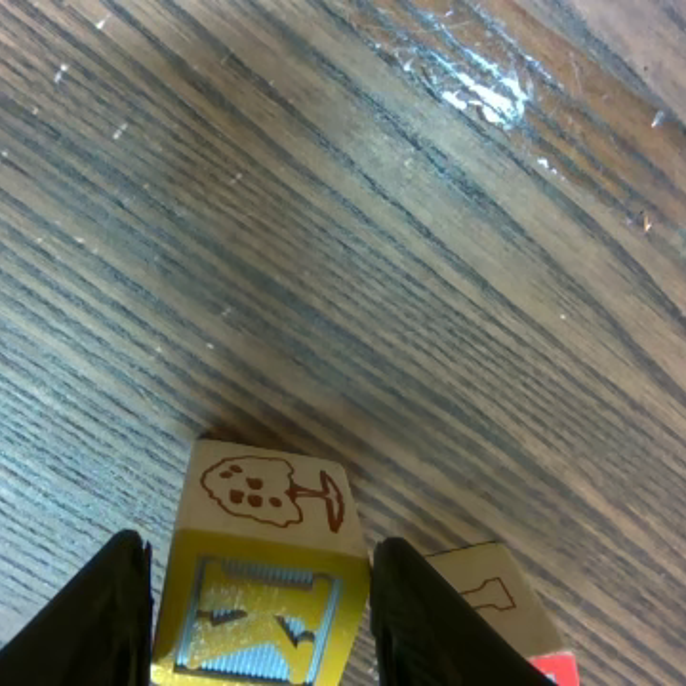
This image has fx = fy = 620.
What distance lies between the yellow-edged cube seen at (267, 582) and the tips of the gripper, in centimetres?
The fingertips are 0.4 cm from the yellow-edged cube seen at (267, 582).
